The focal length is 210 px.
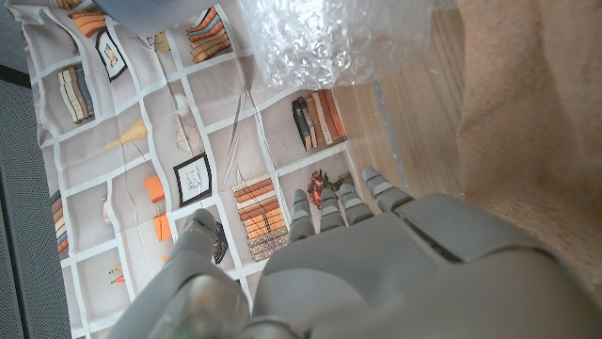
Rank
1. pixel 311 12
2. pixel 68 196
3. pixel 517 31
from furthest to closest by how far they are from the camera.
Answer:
1. pixel 68 196
2. pixel 311 12
3. pixel 517 31

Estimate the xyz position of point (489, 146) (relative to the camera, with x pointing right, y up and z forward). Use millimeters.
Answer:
(91, 12, 99)

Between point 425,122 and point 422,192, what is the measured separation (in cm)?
6.8

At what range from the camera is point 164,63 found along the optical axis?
0.56 metres

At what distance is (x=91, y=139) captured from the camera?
2.007ft

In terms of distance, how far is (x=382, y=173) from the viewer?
314 mm

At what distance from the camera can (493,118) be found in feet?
0.30

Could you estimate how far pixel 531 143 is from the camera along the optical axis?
0.297ft

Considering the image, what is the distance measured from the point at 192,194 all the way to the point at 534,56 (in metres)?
0.61

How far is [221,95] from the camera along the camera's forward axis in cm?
56.2

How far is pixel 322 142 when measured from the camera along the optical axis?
533 mm

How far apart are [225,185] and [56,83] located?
1.990 ft

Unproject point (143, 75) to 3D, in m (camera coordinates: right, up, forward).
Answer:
(-0.419, 0.248, 0.573)

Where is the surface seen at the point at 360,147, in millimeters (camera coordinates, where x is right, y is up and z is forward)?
(125, 49, 407)

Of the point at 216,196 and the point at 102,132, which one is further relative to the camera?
the point at 102,132

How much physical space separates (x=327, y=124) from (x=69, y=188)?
75.6 centimetres

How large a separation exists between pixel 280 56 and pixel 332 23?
0.04 metres

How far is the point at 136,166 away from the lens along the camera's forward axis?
0.57m

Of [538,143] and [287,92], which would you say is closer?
[538,143]

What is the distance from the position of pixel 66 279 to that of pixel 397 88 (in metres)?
0.90

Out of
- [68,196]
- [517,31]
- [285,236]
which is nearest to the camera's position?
[517,31]

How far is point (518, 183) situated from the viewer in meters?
0.10
